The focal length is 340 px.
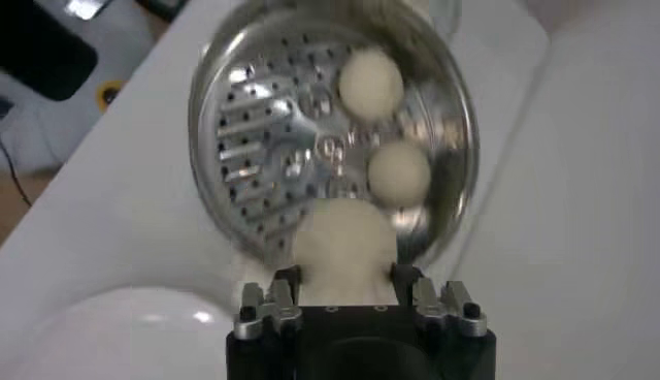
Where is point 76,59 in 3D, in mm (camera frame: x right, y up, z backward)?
(-638, 340, -837)

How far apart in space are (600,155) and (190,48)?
0.628 m

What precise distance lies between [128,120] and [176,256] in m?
0.193

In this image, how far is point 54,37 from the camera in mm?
814

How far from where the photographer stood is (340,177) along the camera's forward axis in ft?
1.272

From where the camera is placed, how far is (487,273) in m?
0.567

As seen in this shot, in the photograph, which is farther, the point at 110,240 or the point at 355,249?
the point at 110,240

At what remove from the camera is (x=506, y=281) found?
52.7 centimetres

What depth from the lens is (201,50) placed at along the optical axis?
1.605 feet

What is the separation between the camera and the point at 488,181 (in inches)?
25.85

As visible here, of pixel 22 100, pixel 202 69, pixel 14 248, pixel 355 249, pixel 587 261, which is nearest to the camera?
pixel 355 249

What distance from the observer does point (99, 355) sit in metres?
0.416

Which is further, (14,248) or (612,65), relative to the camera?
(612,65)

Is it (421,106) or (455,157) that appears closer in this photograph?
(455,157)

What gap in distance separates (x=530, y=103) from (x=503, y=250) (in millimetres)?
337

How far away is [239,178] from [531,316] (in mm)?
429

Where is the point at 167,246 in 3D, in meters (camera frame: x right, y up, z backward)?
(-0.222, -0.067, -0.455)

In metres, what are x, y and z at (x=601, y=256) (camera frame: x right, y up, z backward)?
(0.346, -0.077, -0.432)

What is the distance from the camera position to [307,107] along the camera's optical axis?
0.383 m

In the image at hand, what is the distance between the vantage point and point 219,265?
47.7 cm

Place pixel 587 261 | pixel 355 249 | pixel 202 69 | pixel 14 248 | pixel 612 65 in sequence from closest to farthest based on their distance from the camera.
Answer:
pixel 355 249
pixel 202 69
pixel 14 248
pixel 587 261
pixel 612 65

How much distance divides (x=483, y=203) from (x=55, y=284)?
26.65 inches

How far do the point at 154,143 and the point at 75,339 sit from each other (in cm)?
25.9
